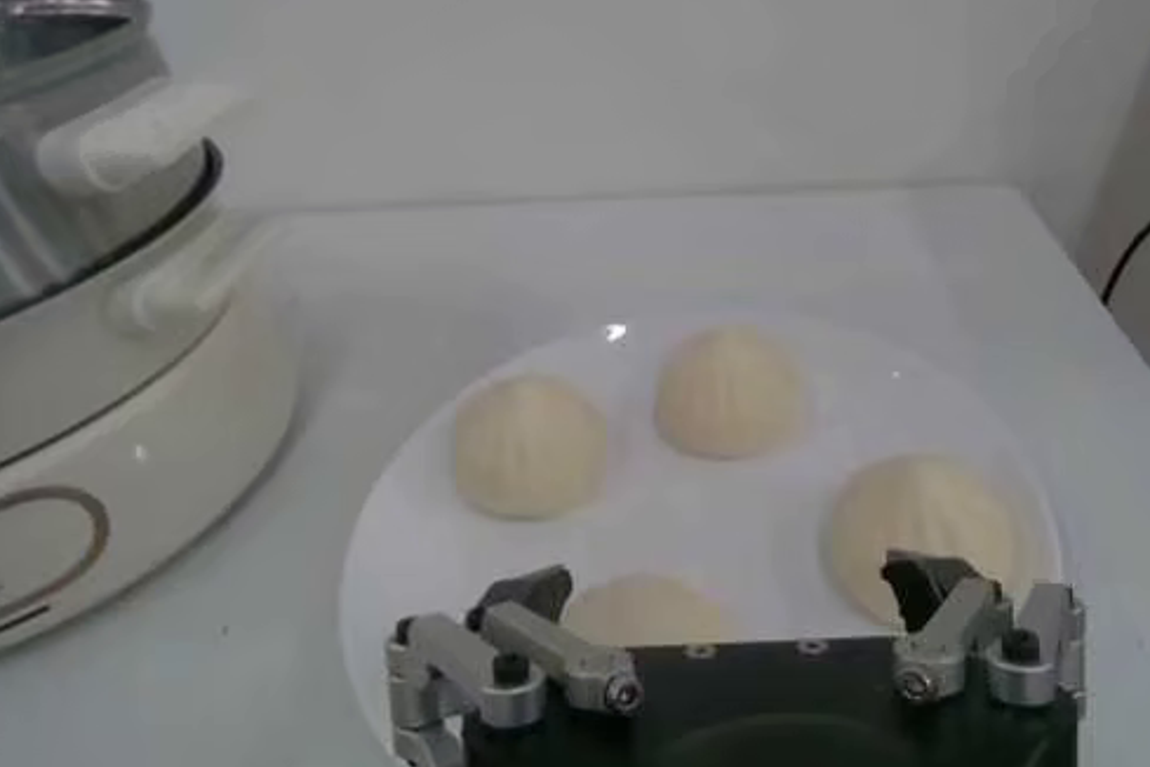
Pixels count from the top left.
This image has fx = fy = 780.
Width-wise, the baozi at (730, 389) comes in at 8.5 cm.
For the steamer at (71, 349) versus the baozi at (730, 389), the deeper object is the baozi.
Between the plate at (403, 537) and the steamer at (71, 349), the distance is 15.5 cm.
